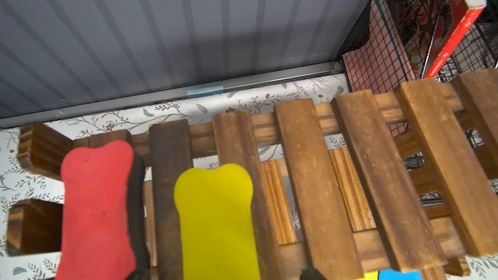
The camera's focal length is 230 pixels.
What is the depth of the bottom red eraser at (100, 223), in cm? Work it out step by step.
Actual size ≈ 3.1 cm
Edges: (62, 223), (128, 223)
Size in the image = 128 - 62 = 66 px
Distance from the camera = focal length × actual size / size in the image = 230 × 3.1 / 66 = 10.8 cm
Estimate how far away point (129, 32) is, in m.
0.352
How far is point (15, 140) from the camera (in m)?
0.443
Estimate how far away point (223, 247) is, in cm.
9.9
